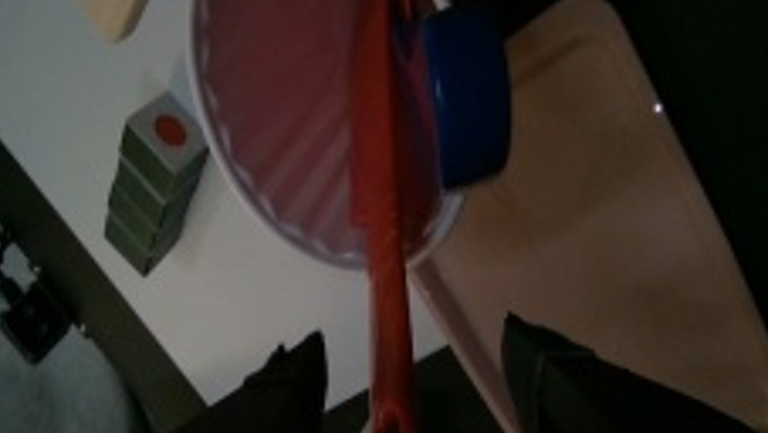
To keep the pink plate located at (614, 164) in view, which half of the photo should you cover, the right or left? Format: JSON
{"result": "left"}
If this photo were flipped horizontally, which side of the blue knife located at (465, 82) would the red cup appear on, left or right? Format: JSON
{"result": "right"}
Wiping the photo from its right edge toward its left edge, which gets reached sooner, the red cup or the blue knife located at (465, 82)? Format: JSON
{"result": "the blue knife"}
If an editor dragged the two together until they overlapped, respecting occlusion by depth, which of the red knife located at (394, 252) or the blue knife located at (465, 82) would get covered? Format: JSON
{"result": "the red knife"}
If a printed copy of the photo were rotated by 180 degrees once, where would the pink plate located at (614, 164) be, left or right? Format: JSON
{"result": "left"}
